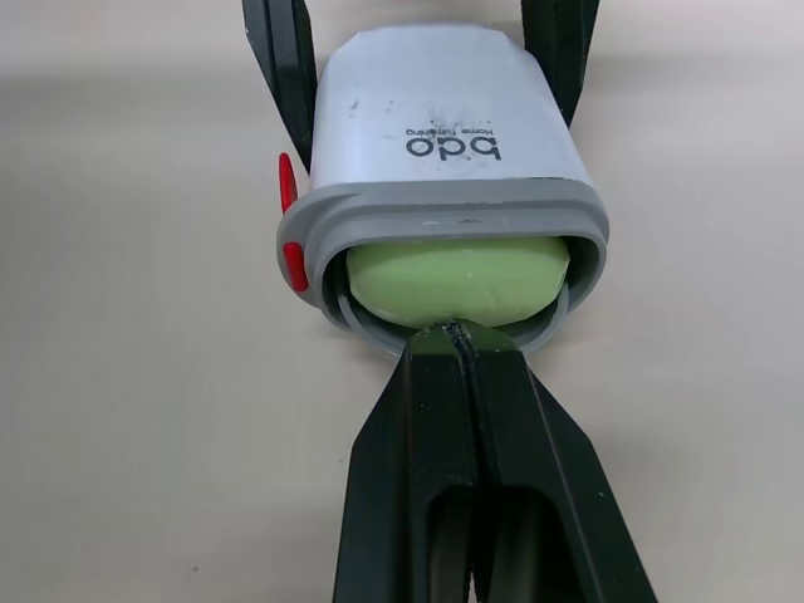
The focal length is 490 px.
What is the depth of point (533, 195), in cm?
9.9
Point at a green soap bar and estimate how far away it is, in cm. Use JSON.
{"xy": [486, 282], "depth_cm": 10.0}
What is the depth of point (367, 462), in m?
0.06
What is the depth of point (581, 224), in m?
0.10
